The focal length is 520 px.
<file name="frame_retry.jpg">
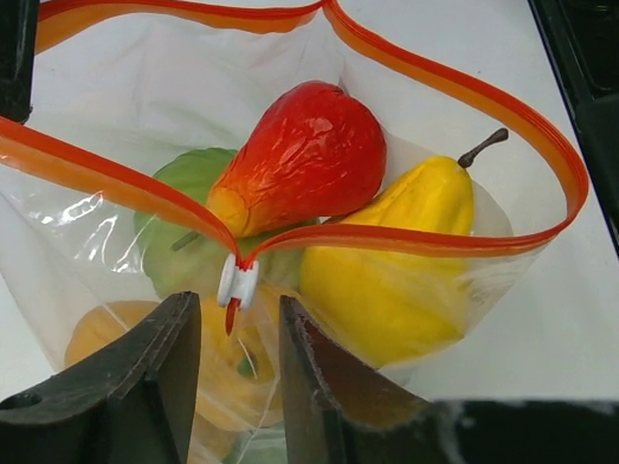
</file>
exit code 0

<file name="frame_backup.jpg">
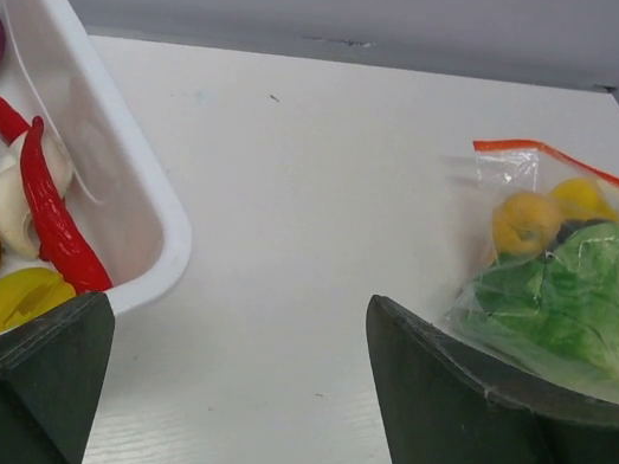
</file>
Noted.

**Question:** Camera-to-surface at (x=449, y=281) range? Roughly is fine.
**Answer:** About 0.53 m.

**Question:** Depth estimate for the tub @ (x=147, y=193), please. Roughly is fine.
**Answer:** About 0.29 m.

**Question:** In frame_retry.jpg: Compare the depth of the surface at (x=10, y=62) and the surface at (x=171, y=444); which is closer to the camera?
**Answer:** The surface at (x=171, y=444).

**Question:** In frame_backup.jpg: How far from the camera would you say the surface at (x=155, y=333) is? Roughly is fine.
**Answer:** About 0.39 m.

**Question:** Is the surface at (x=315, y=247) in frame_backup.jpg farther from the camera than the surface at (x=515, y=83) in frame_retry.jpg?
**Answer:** Yes.

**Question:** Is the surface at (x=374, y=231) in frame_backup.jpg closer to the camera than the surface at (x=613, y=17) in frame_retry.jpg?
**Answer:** No.

